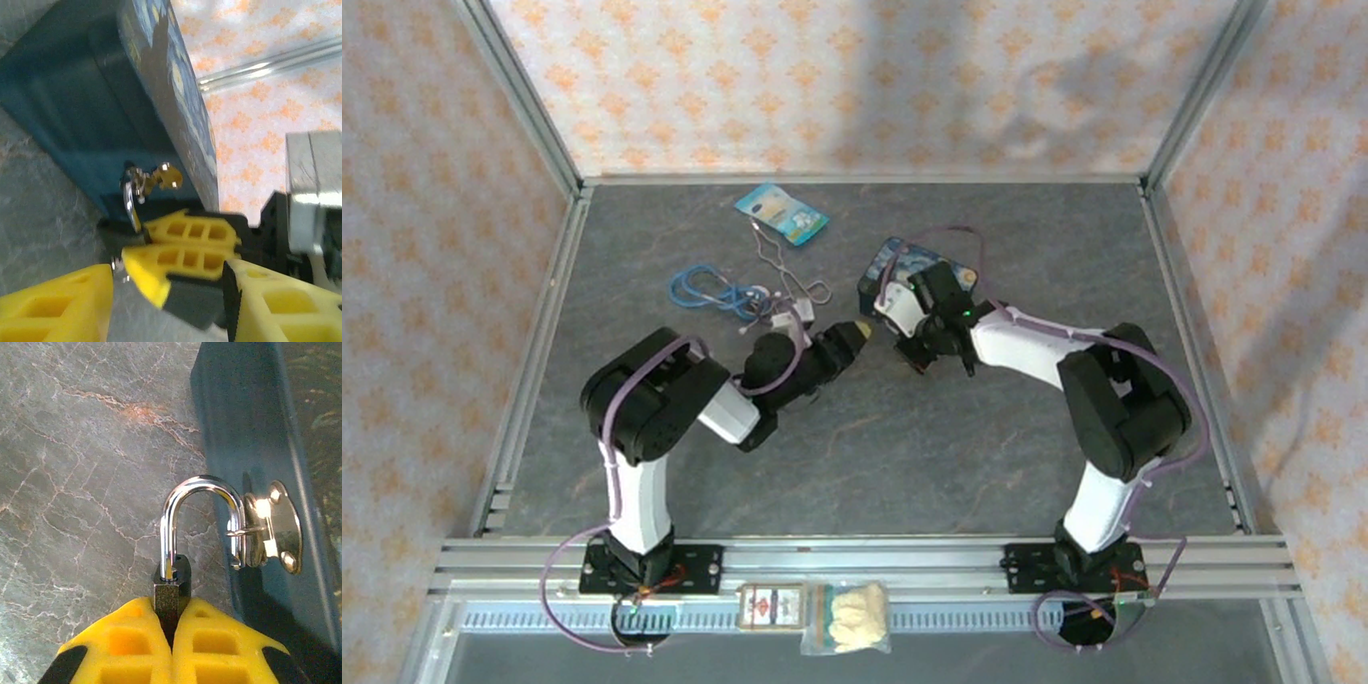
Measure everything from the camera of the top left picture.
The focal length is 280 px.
Along the approach direction, how far is the shackle seen at (130, 203) past the fingertips?
=> ~58 mm
Is the shackle seen at (130, 203) right of the gripper or left of it?
=> left
